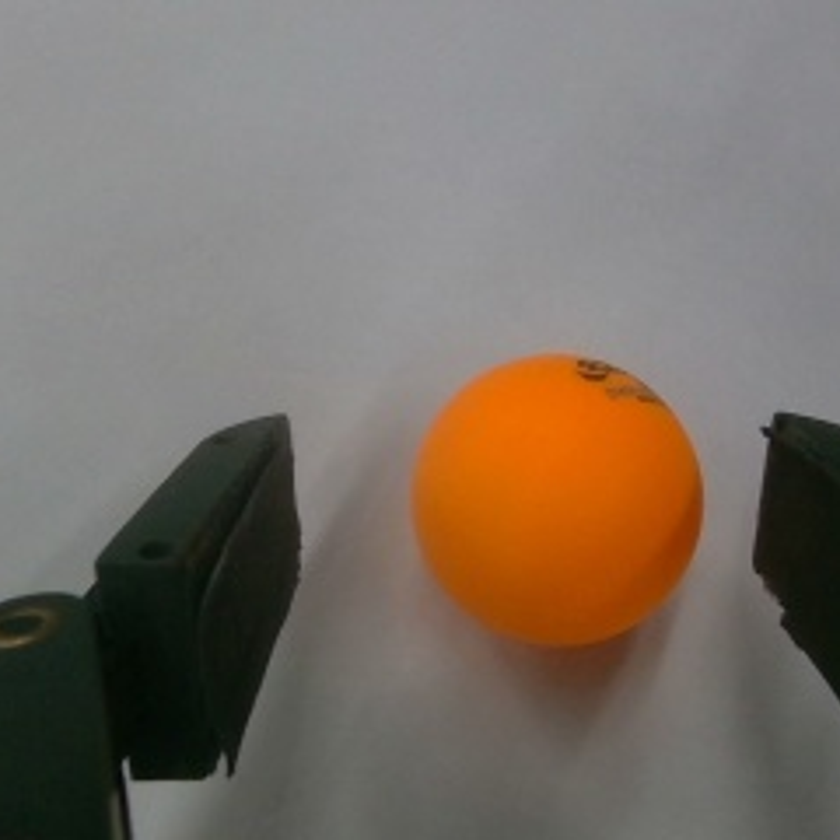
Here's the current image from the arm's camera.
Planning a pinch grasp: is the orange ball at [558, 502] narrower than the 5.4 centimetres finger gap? yes
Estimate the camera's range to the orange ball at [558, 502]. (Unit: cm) 9.1
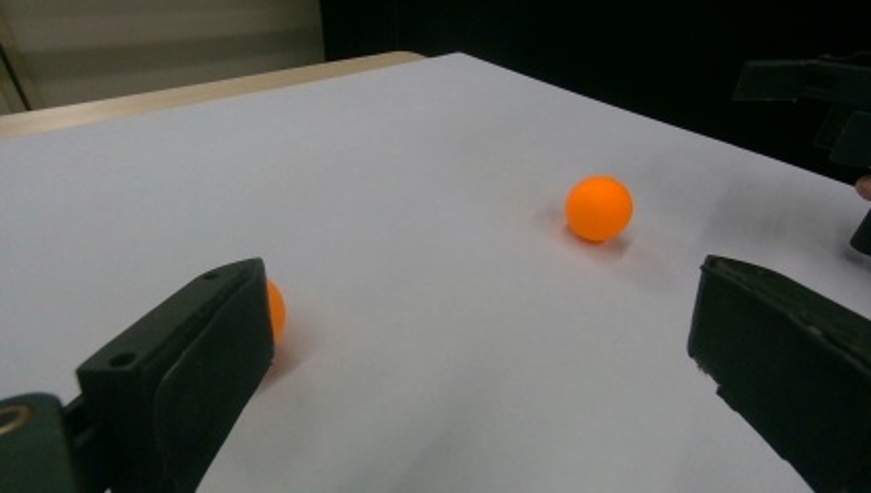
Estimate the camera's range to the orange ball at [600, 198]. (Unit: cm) 26.4
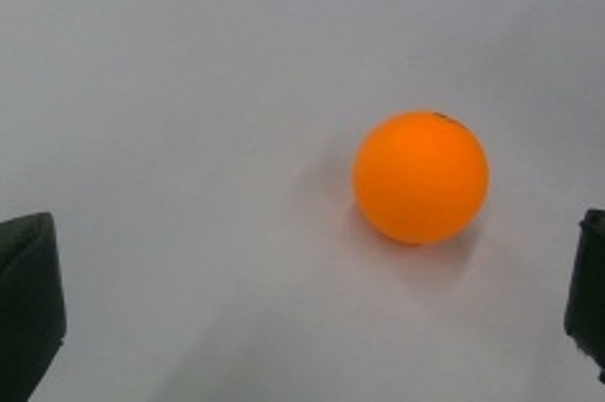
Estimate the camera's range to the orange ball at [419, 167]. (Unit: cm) 15.5
